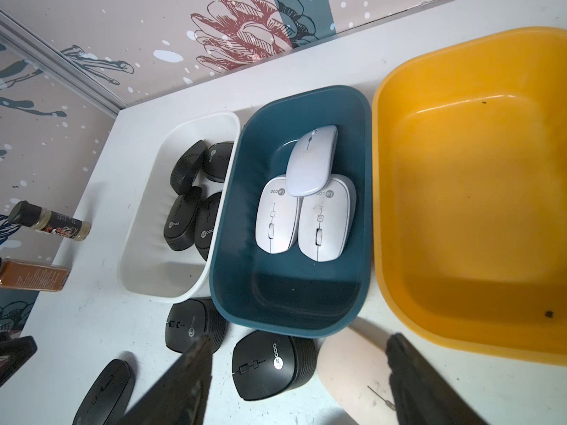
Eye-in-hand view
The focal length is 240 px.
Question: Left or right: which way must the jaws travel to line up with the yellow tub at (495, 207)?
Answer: right

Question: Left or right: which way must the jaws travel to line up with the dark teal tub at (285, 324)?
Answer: left

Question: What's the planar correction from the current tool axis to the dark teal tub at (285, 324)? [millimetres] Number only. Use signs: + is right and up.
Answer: [-14, -90]

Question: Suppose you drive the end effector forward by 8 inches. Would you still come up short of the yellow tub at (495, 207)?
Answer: No

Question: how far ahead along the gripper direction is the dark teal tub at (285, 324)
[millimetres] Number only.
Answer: 83

